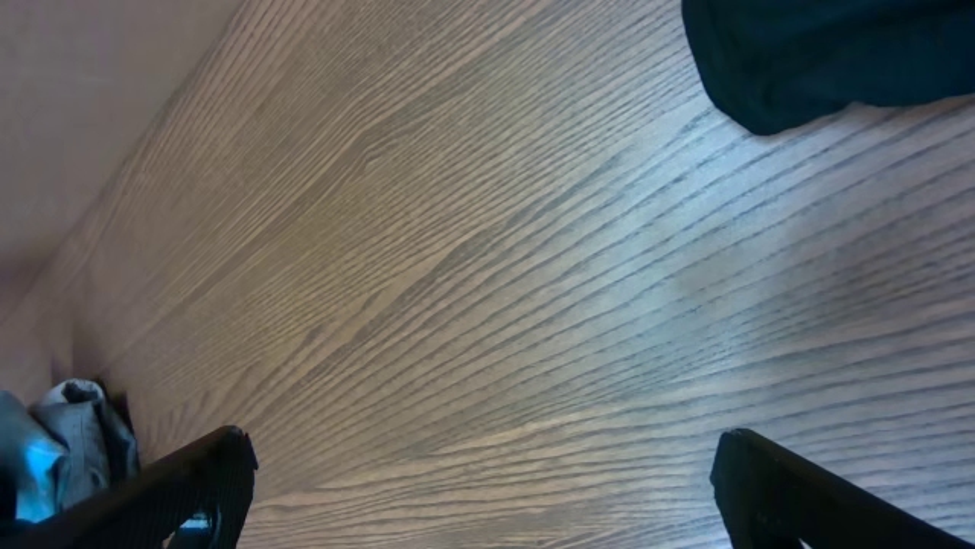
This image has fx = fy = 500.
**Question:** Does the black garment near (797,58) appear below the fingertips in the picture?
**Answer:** No

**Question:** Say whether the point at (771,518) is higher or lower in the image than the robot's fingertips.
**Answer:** Lower

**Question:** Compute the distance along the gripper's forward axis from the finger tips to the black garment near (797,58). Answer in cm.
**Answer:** 13.5cm

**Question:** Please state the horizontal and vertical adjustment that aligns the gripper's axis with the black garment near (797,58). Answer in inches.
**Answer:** Right by 4.8in, then up by 2.7in

